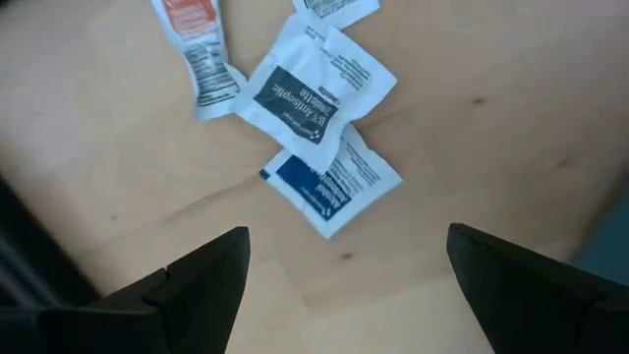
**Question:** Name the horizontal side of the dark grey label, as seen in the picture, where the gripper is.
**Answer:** right

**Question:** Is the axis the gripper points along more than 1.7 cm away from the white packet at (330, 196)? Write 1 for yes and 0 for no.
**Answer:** 0

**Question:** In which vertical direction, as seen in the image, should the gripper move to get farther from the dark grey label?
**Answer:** down

